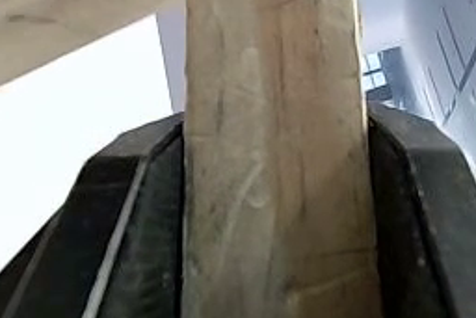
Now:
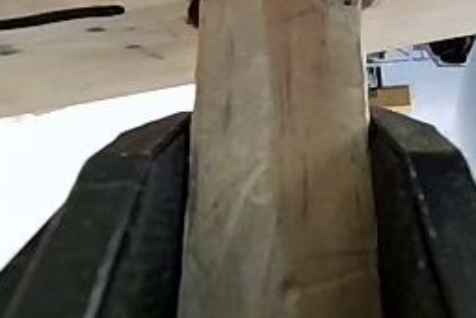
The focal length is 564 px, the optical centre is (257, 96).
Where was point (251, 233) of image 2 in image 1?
moved
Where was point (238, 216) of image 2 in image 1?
moved
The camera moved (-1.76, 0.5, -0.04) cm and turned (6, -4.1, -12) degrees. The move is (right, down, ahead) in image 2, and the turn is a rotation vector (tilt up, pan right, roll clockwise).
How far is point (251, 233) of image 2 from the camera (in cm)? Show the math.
In image 1: it moved, so can't triangulate
Depth by eye ≈ 7.9 cm
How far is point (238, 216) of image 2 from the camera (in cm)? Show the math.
In image 1: it moved, so can't triangulate
Depth by eye ≈ 8.0 cm
